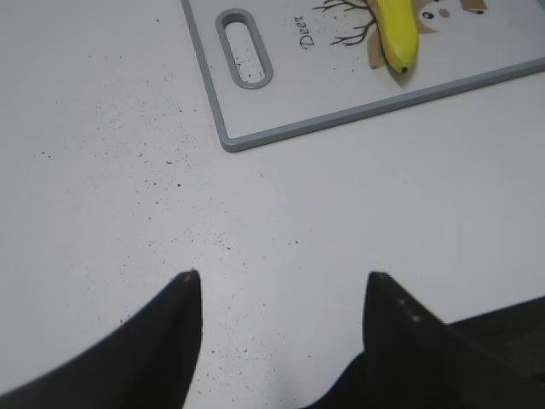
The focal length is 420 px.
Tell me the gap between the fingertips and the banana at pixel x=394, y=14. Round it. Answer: 0.35 m in a straight line.
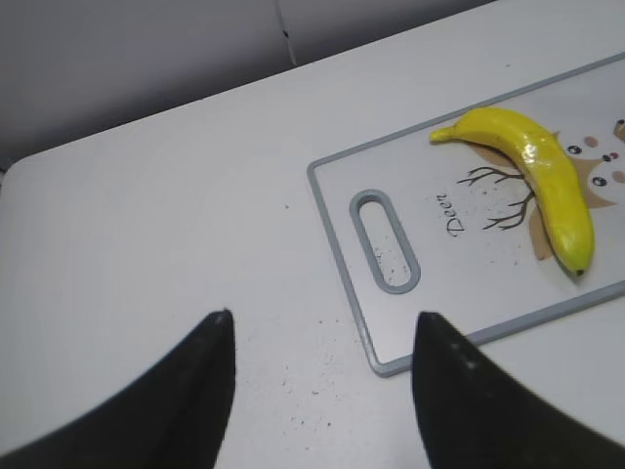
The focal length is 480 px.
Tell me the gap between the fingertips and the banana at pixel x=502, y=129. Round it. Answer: 0.38 m in a straight line.
